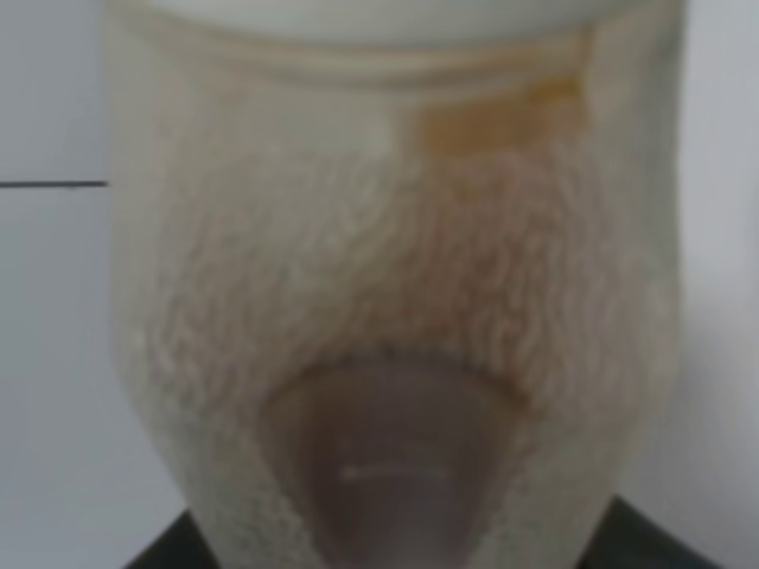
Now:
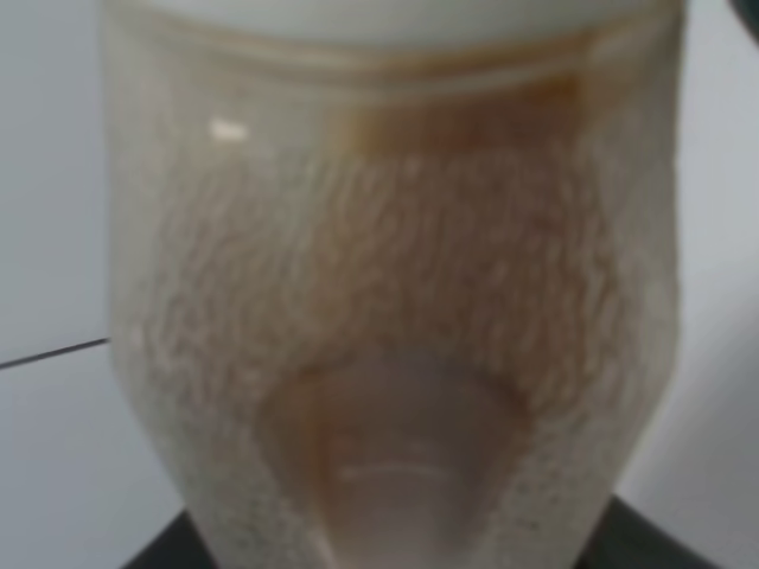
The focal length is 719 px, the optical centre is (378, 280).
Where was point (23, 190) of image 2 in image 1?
out of view
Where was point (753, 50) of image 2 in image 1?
out of view
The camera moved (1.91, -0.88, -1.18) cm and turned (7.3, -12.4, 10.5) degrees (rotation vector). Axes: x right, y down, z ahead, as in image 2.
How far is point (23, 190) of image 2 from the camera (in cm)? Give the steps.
In image 1: out of view, so can't triangulate
Estimated depth ≈ 36.7 cm
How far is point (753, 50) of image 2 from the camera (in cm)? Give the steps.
In image 1: out of view, so can't triangulate
Estimated depth ≈ 16.8 cm
